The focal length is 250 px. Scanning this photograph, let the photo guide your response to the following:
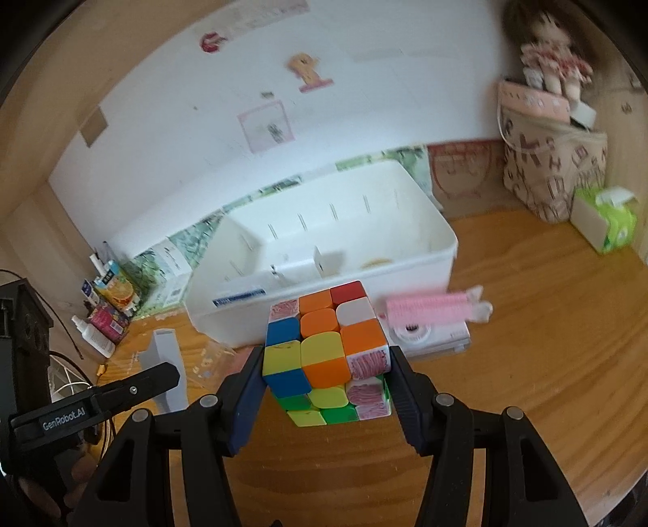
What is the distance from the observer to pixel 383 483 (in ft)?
0.53

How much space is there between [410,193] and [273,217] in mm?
242

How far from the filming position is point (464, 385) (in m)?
0.20

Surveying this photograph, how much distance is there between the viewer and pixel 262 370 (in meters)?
0.10

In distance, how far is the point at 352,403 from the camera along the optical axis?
0.371ft

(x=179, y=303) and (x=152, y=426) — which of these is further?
(x=179, y=303)

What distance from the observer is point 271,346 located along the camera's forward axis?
11.4 cm

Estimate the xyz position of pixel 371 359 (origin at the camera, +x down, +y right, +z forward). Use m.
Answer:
(0.030, 0.018, 0.099)

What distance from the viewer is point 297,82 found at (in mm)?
273

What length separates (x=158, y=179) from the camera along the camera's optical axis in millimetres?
355

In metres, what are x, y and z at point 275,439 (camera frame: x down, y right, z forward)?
(0.156, -0.054, 0.217)

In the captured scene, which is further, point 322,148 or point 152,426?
point 322,148

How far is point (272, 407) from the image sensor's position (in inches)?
9.61

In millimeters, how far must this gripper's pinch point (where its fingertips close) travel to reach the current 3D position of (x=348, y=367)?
29

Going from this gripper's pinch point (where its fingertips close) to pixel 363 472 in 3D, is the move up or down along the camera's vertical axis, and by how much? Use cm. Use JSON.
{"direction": "down", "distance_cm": 12.6}

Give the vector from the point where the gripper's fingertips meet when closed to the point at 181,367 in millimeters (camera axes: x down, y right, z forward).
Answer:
(22, -108, 24)

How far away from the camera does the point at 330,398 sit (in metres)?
0.11

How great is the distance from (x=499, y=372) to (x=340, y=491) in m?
0.18

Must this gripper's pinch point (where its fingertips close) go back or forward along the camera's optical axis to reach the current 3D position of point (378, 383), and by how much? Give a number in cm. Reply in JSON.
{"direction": "back", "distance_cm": 2.5}

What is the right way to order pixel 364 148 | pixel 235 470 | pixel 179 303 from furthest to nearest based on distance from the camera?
pixel 179 303 > pixel 364 148 > pixel 235 470

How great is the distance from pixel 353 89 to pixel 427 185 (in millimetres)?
213

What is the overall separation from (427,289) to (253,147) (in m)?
0.33

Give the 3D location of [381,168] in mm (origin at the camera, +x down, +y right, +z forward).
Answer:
(-194, 87, 371)

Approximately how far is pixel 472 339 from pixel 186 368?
38.0 centimetres

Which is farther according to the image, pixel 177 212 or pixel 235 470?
pixel 177 212

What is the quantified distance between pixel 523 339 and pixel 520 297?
58 millimetres

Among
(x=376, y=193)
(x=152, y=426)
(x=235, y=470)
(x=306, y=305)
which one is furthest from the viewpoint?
(x=376, y=193)
